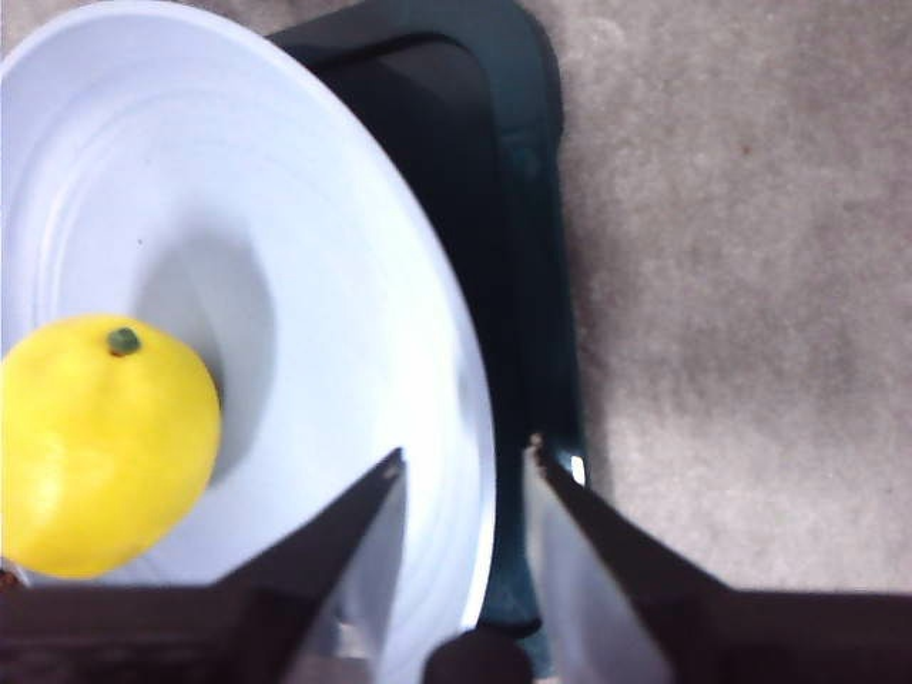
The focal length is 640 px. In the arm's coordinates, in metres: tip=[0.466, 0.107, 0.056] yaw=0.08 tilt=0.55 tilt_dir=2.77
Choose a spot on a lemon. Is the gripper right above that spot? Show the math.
Lemon: pixel (99, 449)
Spot straight below the gripper: (475, 492)
Offset right in the picture ≈ -0.077 m
Offset up in the picture ≈ 0.003 m
Picture right, in the arm's axes = (cos(yaw), sin(yaw)) = (cos(0.08), sin(0.08)) = (0.997, 0.080)
Picture up, in the arm's axes = (-sin(yaw), cos(yaw)) = (-0.080, 0.997)
Move = offset right * picture right + offset up * picture up = -0.077 * (0.997, 0.080) + 0.003 * (-0.080, 0.997) = (-0.077, -0.003) m
Goal = tip + move = (0.466, 0.107) + (-0.077, -0.003) = (0.389, 0.104) m
Distance to move = sqrt((-0.077)^2 + (-0.003)^2) = 0.077 m
Lined up (within 0.02 m)? 0.077 >= 0.02, so no
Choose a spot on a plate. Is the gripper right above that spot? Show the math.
Plate: pixel (285, 214)
Spot straight below the gripper: (475, 492)
Offset right in the picture ≈ -0.058 m
Offset up in the picture ≈ 0.055 m
Picture right, in the arm's axes = (cos(yaw), sin(yaw)) = (cos(0.08), sin(0.08)) = (0.997, 0.080)
Picture up, in the arm's axes = (-sin(yaw), cos(yaw)) = (-0.080, 0.997)
Move = offset right * picture right + offset up * picture up = -0.058 * (0.997, 0.080) + 0.055 * (-0.080, 0.997) = (-0.062, 0.050) m
Goal = tip + move = (0.466, 0.107) + (-0.062, 0.050) = (0.404, 0.157) m
Distance to move = sqrt((-0.062)^2 + 0.050^2) = 0.080 m
Lined up (within 0.02 m)? 0.080 >= 0.02, so no
